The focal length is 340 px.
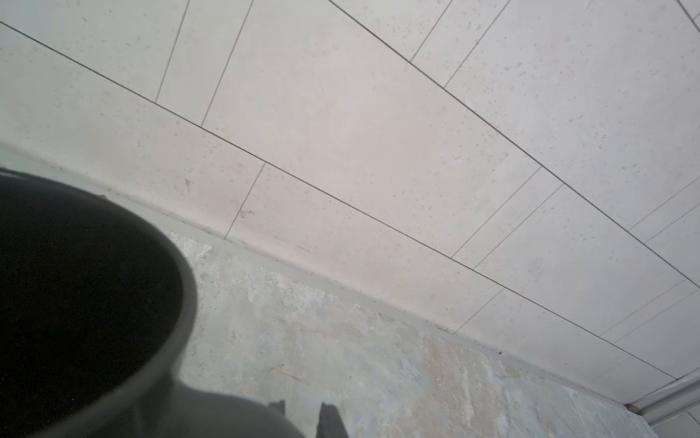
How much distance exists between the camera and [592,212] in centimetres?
40.2

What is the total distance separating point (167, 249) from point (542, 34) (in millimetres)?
317

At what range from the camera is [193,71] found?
0.235 meters

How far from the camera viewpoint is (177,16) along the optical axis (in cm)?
21.5

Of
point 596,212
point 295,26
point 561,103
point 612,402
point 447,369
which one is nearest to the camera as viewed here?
point 295,26

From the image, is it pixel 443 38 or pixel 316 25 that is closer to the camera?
pixel 316 25

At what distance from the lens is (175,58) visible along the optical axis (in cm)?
22.8

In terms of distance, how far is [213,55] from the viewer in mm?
233

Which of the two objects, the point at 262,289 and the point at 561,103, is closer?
the point at 262,289

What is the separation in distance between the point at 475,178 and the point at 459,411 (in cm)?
20.1

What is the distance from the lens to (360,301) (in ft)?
1.131

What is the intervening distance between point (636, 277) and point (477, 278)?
20.2 cm

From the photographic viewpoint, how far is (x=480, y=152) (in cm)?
33.6

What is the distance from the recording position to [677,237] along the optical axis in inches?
17.48

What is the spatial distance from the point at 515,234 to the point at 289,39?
0.306m

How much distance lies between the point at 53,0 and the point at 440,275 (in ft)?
1.365

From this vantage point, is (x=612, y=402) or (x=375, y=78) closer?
(x=375, y=78)

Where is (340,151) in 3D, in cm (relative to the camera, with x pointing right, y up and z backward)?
(-1.1, 5.5, -29.8)

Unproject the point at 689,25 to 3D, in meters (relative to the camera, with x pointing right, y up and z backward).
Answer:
(0.254, 0.139, -0.306)

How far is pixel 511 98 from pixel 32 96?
0.379 meters

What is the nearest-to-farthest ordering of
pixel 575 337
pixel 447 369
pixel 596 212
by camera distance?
pixel 447 369, pixel 596 212, pixel 575 337

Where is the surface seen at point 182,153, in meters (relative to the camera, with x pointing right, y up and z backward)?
(-0.141, 0.051, -0.265)

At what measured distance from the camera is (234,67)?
24.1cm
